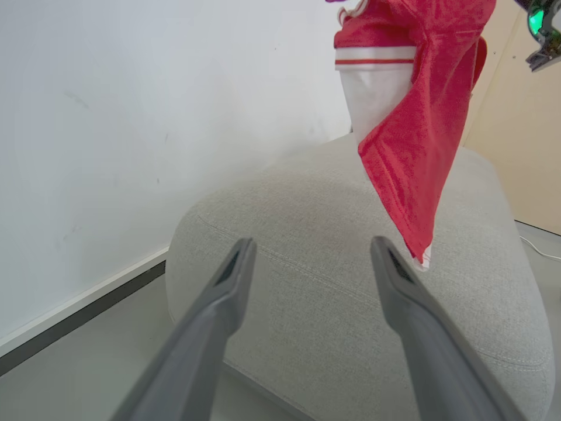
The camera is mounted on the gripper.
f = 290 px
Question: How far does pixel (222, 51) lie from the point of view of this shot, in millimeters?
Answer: about 687 mm

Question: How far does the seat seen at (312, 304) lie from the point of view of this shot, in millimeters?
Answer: about 342 mm

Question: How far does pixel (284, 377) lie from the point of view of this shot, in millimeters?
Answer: about 383 mm

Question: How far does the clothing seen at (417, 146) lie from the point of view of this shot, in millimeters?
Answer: about 235 mm

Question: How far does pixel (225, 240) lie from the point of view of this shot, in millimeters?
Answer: about 408 mm

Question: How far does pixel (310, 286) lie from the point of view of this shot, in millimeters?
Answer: about 349 mm

